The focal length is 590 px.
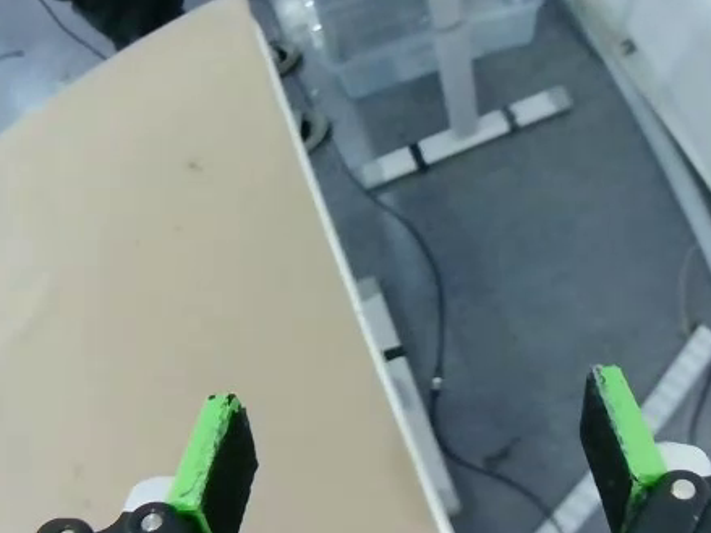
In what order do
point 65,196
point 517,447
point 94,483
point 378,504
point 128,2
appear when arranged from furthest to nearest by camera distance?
point 517,447 → point 128,2 → point 65,196 → point 94,483 → point 378,504

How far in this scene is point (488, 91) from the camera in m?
1.328

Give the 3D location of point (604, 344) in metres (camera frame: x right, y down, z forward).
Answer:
(0.507, 0.162, 1.122)

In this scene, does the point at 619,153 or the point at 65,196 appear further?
the point at 619,153

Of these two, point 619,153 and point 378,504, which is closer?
point 378,504

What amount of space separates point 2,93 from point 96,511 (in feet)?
6.460

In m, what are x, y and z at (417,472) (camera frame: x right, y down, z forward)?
(0.032, 0.111, 0.304)

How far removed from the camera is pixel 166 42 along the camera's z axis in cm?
43.3

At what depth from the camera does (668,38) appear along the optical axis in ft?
3.404

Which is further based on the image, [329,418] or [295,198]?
[295,198]

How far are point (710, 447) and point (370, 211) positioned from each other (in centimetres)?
90.2

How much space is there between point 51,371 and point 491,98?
1.180 metres

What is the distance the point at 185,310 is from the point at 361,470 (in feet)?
0.491

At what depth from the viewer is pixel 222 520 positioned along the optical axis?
109 mm

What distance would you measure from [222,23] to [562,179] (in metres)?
0.985

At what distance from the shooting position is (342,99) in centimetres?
141.8

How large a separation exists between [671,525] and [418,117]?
1.341 metres

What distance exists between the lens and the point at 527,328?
1.172 meters

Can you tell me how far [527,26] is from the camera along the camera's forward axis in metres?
1.274

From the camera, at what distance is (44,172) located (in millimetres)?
433

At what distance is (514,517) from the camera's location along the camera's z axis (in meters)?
1.078

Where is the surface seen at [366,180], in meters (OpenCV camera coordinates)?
(0.025, -0.197, 1.343)

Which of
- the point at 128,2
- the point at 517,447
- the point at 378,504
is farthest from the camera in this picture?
the point at 517,447
